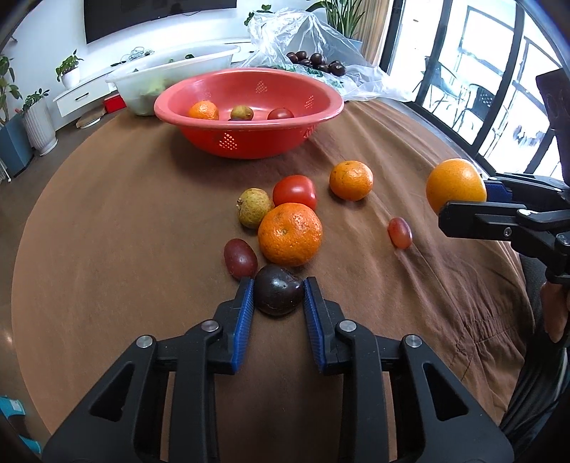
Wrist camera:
Input: Pixel [341, 54] from pixel [181, 102], distance?
Options: 34 cm | 60 cm
Output: 34 cm
Input: Estimate the camera's range to pixel [349, 357].
Options: 29 cm | 17 cm | 6 cm | 10 cm
Output: 6 cm
Input: distance camera pixel [341, 54]
Options: 20 cm | 33 cm
Output: 33 cm
Input: I want to know how far pixel [247, 370] is from the camera.
Options: 10 cm | 16 cm | 6 cm
Output: 10 cm
